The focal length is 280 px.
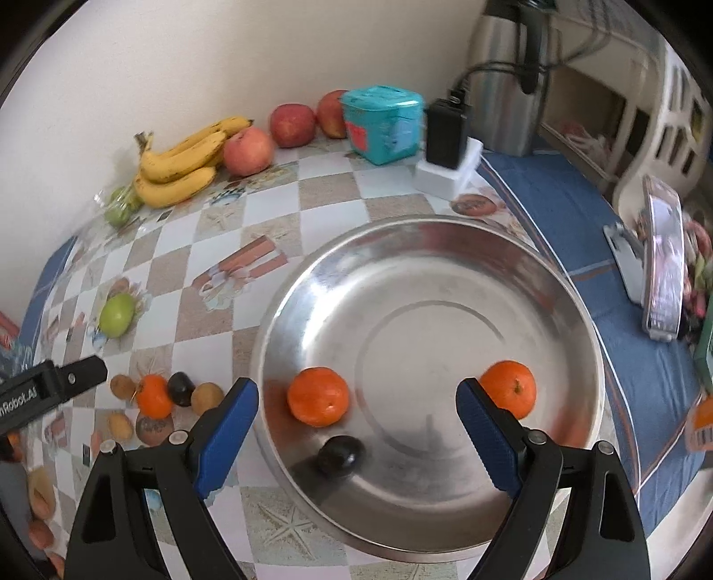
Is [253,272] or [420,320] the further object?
[253,272]

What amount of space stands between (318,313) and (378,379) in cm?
6.3

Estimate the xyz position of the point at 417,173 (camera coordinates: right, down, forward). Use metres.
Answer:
(0.065, -0.139, 0.256)

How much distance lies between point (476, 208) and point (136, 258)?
42.4 cm

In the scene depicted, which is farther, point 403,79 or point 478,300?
point 403,79

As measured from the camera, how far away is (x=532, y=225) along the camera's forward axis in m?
0.232

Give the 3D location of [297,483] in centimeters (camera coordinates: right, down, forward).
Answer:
(-3.0, 9.4, 12.1)

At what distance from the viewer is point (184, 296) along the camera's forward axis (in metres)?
0.234

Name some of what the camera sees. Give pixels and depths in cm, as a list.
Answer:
- dark fruit [341,455]: 13.3 cm

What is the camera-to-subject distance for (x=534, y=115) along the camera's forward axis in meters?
0.251

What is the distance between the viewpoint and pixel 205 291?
0.232 metres

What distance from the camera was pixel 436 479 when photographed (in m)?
0.139

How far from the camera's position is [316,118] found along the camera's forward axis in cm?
33.6

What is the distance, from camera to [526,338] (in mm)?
174

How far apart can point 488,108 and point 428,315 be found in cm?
32.5

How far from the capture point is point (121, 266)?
277 mm

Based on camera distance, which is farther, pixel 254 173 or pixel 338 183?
pixel 254 173

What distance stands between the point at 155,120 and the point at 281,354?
500mm
